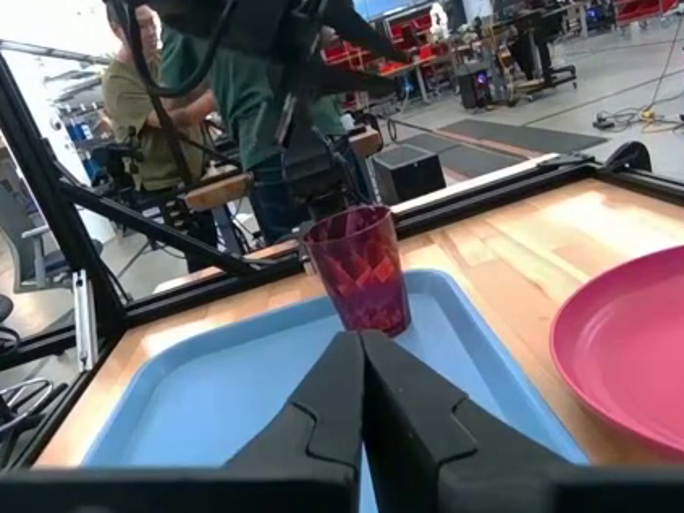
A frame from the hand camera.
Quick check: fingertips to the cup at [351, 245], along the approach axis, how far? 12.6in
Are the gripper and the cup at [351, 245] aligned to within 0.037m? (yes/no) No
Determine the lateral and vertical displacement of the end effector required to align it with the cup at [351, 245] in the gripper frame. 0.8in right; 3.4in down
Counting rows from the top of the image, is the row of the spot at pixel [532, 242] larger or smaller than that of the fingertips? Smaller
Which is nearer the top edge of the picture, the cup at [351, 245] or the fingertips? The cup at [351, 245]
